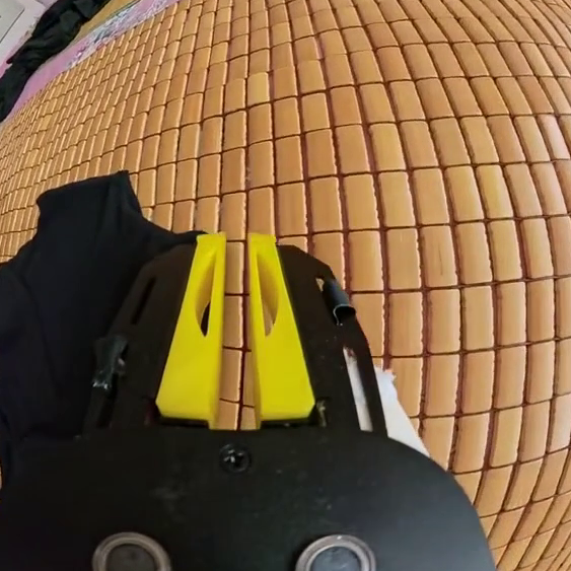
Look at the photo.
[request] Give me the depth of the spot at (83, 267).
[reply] 21.3 cm
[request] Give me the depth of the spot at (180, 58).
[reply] 21.5 cm
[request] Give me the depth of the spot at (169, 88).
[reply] 21.2 cm
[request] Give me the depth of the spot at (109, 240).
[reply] 20.5 cm
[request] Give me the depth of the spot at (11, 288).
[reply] 22.7 cm
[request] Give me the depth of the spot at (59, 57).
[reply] 33.7 cm
